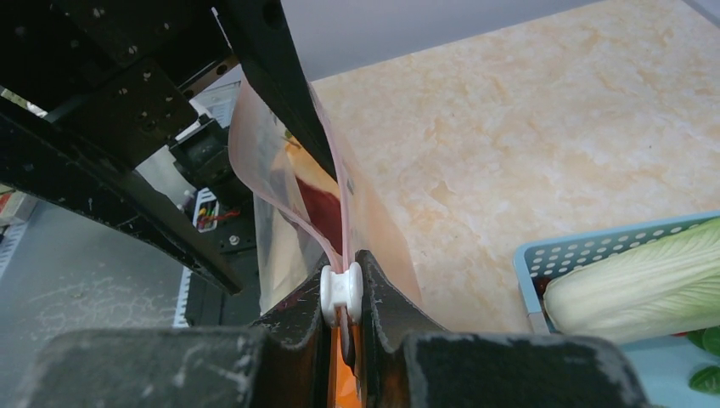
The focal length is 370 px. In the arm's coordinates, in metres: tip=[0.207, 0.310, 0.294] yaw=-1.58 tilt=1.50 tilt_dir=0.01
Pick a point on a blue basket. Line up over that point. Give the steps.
Blue basket: pixel (666, 359)
Where the gripper would land: (350, 257)
Offset right in the image: about 0.234 m
Offset up in the image: about 0.012 m, ignoring height (the point only appears below the landing spot because of the viewpoint)
Image right, in the arm's axes = (cos(yaw), sin(yaw)) = (cos(-1.58), sin(-1.58)) = (-0.009, -1.000)
Image up, in the arm's axes = (-sin(yaw), cos(yaw)) = (1.000, -0.009)
Move = offset right * image right + offset up * image up = 0.234 * (-0.009, -1.000) + 0.012 * (1.000, -0.009) = (0.010, -0.234) m
Goal = tip + move = (0.207, 0.310) + (0.010, -0.234) = (0.217, 0.076) m
Distance to move = sqrt(0.010^2 + (-0.234)^2) = 0.234 m
Lined up before the move (within 0.02 m)? 0.234 >= 0.02, so no
